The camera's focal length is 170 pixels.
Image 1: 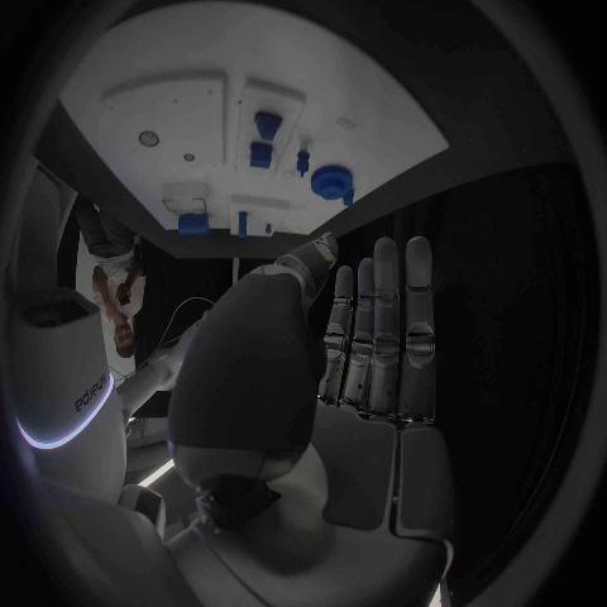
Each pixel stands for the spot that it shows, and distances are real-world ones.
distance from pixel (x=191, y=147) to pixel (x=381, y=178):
9 in.
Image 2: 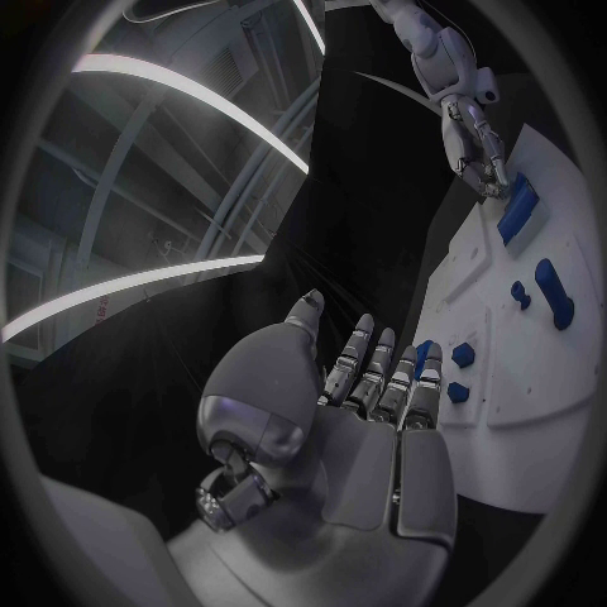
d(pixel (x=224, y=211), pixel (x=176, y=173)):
35 in.
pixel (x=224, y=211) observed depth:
92 in.
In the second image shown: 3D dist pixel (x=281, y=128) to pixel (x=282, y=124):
2 in.
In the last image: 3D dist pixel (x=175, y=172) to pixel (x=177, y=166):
3 in.
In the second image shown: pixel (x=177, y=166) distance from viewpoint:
67 in.
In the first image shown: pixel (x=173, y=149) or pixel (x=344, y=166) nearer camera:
Pixel (x=173, y=149).
